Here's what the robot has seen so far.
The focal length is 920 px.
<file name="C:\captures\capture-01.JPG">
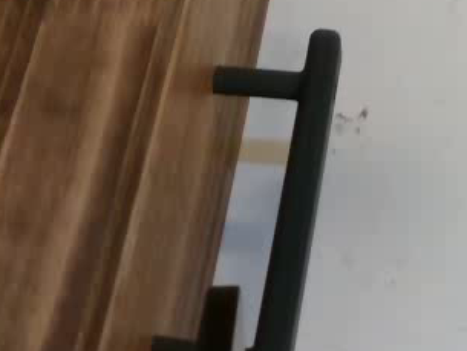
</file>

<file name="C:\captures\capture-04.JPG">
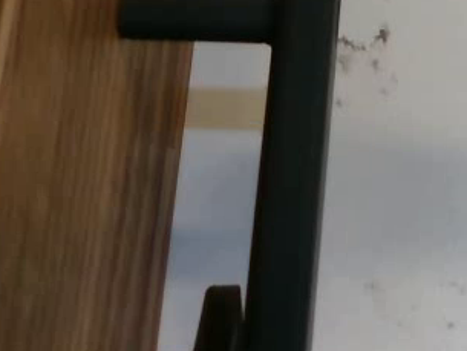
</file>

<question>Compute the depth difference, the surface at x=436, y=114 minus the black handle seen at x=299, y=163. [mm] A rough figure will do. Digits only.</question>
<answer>69</answer>
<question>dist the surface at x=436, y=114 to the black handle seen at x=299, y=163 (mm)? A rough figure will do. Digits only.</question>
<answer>85</answer>
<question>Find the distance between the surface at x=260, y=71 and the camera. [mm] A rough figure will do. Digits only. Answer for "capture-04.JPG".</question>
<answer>296</answer>
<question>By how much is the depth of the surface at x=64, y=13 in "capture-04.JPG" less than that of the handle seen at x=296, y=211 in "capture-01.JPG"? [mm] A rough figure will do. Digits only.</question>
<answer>178</answer>
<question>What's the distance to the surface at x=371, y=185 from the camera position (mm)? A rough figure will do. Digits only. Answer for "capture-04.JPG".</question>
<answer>278</answer>
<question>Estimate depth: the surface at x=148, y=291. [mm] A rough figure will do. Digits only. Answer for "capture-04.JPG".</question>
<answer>268</answer>
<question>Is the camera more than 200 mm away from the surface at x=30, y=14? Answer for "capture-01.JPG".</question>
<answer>yes</answer>
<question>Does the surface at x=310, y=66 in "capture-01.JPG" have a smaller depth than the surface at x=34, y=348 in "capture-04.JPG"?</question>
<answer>no</answer>
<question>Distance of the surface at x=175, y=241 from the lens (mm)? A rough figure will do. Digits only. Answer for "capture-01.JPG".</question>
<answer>385</answer>
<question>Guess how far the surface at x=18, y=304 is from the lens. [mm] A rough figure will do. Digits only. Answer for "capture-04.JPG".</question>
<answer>190</answer>
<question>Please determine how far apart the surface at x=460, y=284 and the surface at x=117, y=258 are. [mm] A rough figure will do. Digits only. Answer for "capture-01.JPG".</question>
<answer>178</answer>
